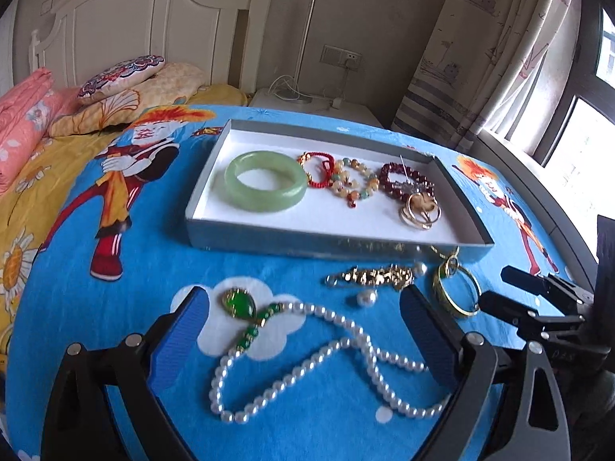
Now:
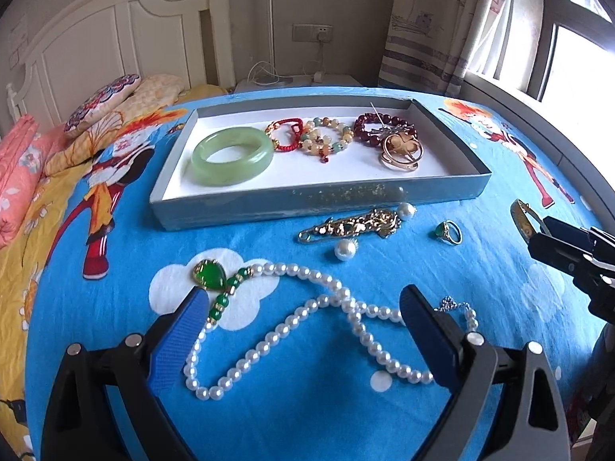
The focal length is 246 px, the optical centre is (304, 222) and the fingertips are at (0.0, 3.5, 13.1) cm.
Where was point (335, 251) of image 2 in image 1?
[357, 299]
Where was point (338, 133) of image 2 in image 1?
[364, 178]
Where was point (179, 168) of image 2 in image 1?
[209, 181]
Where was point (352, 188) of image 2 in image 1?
[376, 241]
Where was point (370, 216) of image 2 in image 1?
[389, 269]
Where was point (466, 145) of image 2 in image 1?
[475, 210]
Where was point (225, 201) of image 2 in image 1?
[258, 230]
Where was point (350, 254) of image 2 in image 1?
[371, 303]
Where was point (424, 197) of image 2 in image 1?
[435, 258]
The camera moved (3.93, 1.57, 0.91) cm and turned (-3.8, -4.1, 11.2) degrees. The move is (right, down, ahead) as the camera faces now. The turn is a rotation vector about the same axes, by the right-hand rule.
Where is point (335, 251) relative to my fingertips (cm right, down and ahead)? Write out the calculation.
In image 1: (357, 299)
Lens distortion: too large to triangulate
Estimated depth ≈ 15.5 cm
Right of the camera = (x - centre x) × depth / focal length = (335 - 304) × 15.5 / 246 = 2.0 cm
Down from the camera = (y - centre y) × depth / focal length = (251 - 222) × 15.5 / 246 = 1.8 cm
Offset = (right, down, depth) - fingertips = (2.0, 1.8, 15.5) - (0.0, 3.5, 13.1) = (2.0, -1.7, 2.4) cm
Would the fingertips close on that exact spot? no
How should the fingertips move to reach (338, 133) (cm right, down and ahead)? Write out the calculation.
In image 1: (364, 178)
Lens distortion: small
With the camera's turn undone = (364, 178) rotated by (3.8, 4.1, -11.2) degrees = (372, 147)
Parallax in x = 372 - 338 = 34 px
Pixels from centre = 372 - 304 = 68 px
Depth = (focal length × move right - pixels from centre × move ahead) / parallax = (246 × 3.93 - 68 × 0.91) / 34 = (966.78 - 61.88) / 34 = 904.9 / 34 = 26.6 cm
Right of the camera ≈ 3.8 cm
Down from the camera ≈ -10.2 cm
Offset = (right, down, depth) - fingertips = (3.8, -10.2, 26.6) - (0.0, 3.5, 13.1) = (3.8, -13.7, 13.5) cm
Would the fingertips close on that exact spot? no
